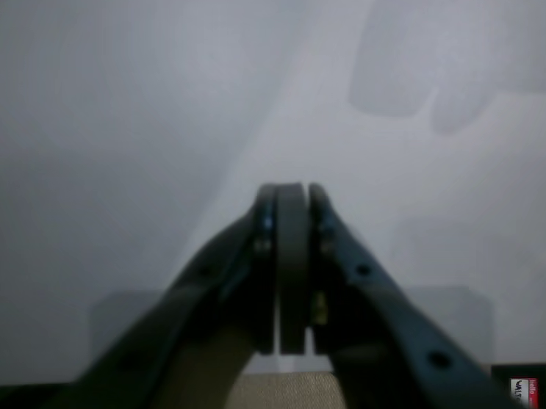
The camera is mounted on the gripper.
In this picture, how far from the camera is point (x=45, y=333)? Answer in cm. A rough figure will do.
roughly 18cm
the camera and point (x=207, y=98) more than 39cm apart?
no
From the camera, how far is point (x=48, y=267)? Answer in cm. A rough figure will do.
roughly 18cm
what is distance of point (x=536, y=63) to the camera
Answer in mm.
roughly 143mm
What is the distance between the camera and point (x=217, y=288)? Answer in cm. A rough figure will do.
roughly 8cm
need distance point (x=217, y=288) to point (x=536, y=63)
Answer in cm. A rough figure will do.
roughly 14cm
